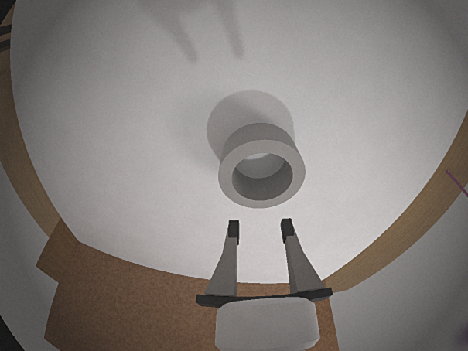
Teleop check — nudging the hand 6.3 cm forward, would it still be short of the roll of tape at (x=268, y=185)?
yes

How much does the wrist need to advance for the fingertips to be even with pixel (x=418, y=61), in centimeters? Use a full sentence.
Projected onto the approach axis, the distance from the fingertips to pixel (x=418, y=61) comes to 13.0 cm.

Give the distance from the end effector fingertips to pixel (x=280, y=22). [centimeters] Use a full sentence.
The gap from the gripper tips to pixel (x=280, y=22) is around 20.8 cm.

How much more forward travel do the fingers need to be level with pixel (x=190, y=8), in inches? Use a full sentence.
To be level with pixel (x=190, y=8), the gripper must still advance 4.9 in.

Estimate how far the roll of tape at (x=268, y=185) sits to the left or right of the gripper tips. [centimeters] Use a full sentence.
The lateral offset of the roll of tape at (x=268, y=185) from the gripper fingertips is 2.1 cm to the right.

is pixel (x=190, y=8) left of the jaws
yes

